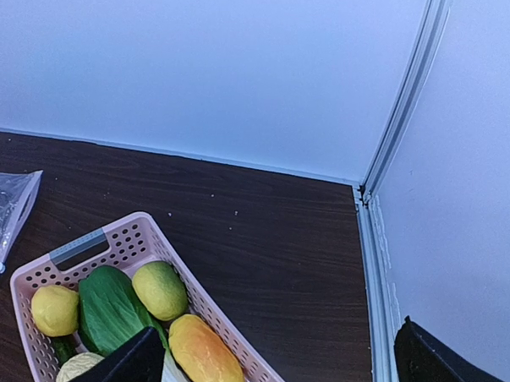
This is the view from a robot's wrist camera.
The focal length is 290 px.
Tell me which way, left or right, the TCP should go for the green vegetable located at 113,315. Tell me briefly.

Left for the green vegetable located at 113,315.

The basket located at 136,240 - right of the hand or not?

no

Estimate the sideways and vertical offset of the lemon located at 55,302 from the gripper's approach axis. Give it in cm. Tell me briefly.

You'd move 24.7 centimetres left and 12.3 centimetres down.

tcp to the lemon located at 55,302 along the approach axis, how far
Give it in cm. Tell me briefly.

It's 10.6 centimetres.

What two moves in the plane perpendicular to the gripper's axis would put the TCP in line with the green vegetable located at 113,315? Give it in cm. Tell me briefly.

Go 17.3 centimetres left and 13.5 centimetres down.

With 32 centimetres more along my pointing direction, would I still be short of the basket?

no

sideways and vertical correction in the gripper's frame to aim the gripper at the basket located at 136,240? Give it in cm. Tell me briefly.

Move 18.8 centimetres left and 11.4 centimetres down.

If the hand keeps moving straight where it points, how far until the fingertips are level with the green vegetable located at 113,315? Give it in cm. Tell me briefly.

11.6 centimetres or so.

